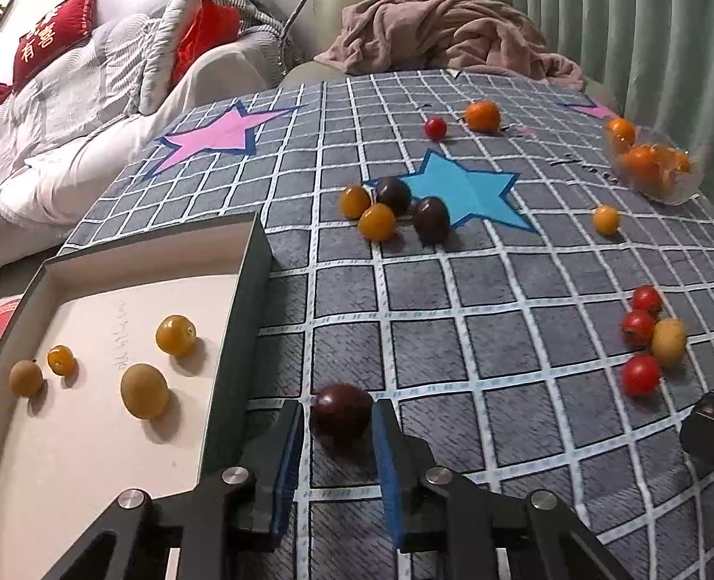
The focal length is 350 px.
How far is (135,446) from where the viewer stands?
133 mm

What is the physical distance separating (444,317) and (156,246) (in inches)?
7.31

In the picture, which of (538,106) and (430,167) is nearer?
(430,167)

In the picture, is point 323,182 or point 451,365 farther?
point 323,182

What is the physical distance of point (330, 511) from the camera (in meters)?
0.12

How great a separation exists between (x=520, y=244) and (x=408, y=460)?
0.17m

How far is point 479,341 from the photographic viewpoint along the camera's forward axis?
0.16 meters

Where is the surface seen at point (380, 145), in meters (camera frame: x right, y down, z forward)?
(0.023, -0.139, 0.313)

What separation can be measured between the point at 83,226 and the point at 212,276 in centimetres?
22.7

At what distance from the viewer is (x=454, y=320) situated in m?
0.17

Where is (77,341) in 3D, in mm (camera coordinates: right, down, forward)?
(-193, 31, 182)

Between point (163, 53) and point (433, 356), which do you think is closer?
point (433, 356)

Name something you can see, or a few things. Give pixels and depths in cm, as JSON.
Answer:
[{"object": "white tray", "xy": [244, 296], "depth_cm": 16.1}, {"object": "blanket", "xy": [447, 32], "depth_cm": 72.0}, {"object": "dark plum", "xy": [341, 413], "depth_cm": 11.7}]

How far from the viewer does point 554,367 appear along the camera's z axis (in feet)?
0.49

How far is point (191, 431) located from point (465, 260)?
0.576ft

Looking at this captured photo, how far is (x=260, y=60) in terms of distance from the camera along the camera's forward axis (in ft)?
2.60

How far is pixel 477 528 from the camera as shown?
0.06 m

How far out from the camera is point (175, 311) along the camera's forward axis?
19.0 centimetres
